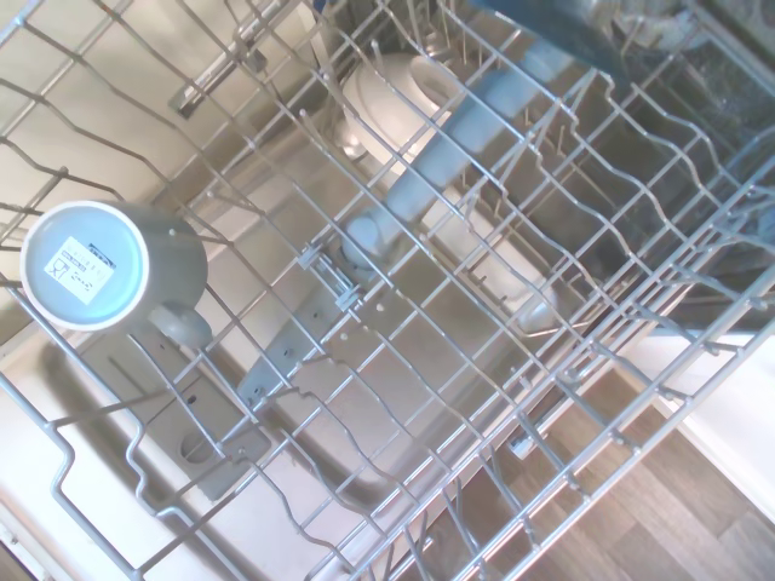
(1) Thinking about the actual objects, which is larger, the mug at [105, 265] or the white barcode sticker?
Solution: The mug
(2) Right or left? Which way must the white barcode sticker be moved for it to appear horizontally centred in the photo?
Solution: Right
